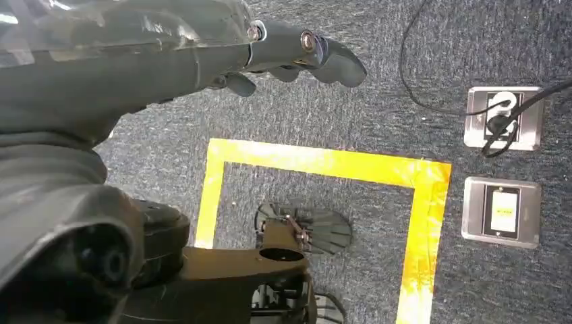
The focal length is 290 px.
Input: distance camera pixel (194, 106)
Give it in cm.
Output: around 85 centimeters
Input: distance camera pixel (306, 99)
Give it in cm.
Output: around 70 centimeters
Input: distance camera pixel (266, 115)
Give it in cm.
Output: around 74 centimeters
